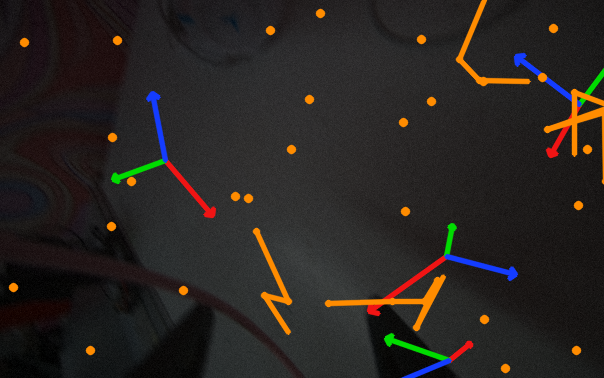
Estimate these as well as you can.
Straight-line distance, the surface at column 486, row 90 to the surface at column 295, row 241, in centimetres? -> 16.5
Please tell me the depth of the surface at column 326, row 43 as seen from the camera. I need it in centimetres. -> 19.0
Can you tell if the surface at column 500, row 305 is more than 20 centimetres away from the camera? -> No
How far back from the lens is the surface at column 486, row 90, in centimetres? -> 12.5
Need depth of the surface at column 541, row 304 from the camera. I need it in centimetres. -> 10.8
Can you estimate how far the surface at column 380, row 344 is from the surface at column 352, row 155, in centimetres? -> 12.0
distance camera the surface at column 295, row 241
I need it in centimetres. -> 19.5
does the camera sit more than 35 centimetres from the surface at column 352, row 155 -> No
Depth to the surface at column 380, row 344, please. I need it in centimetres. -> 8.5
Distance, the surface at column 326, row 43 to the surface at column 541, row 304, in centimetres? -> 21.7
